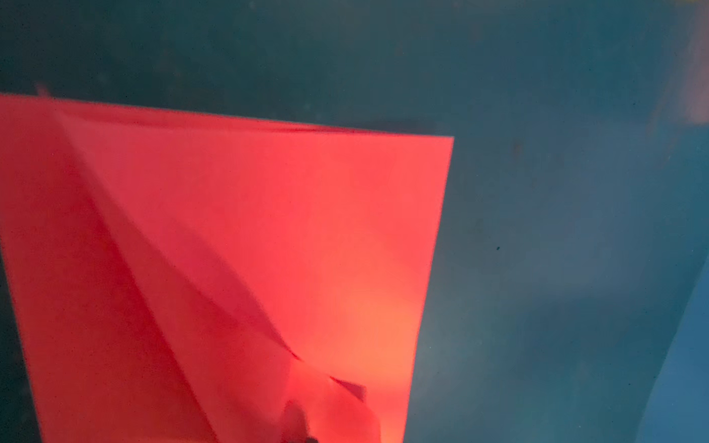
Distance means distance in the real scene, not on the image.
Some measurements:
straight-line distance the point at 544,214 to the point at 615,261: 11.0 cm
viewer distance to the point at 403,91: 9.1 cm
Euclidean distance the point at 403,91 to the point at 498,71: 4.0 cm
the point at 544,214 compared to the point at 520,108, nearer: The point at 520,108
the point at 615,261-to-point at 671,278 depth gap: 11.6 cm
